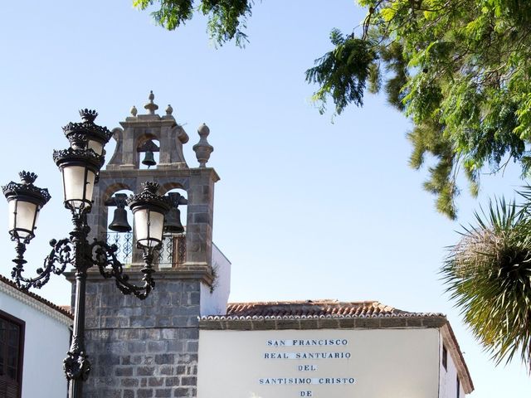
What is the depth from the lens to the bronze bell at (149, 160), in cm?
2093.8
